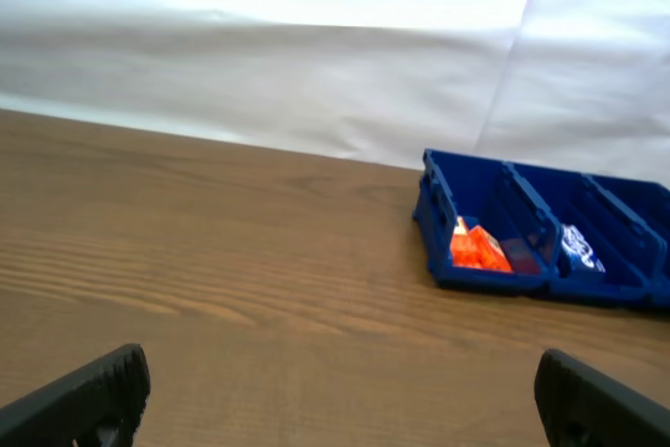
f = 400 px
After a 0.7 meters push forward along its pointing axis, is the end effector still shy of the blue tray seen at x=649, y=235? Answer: no
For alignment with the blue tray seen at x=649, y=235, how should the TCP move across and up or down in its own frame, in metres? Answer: 0.274 meters to the right, 0.099 meters down
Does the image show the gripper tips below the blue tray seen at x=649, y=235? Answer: yes
